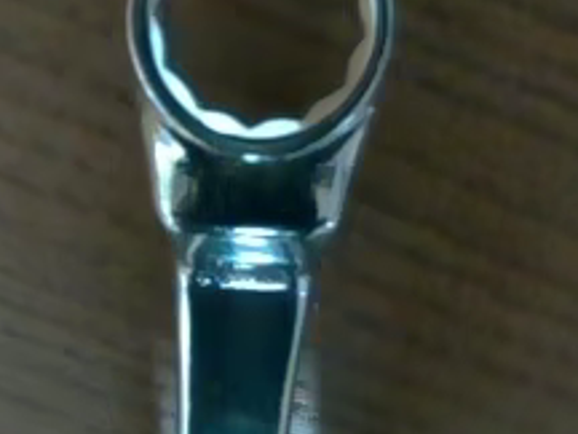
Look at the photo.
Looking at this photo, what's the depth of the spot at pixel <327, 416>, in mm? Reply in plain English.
Roughly 87 mm from the viewpoint.
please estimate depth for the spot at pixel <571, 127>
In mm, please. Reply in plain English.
That's 78 mm.
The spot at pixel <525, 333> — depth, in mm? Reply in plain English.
The spot at pixel <525, 333> sits about 84 mm away.
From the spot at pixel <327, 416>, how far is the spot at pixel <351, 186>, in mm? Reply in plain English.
Close to 24 mm.
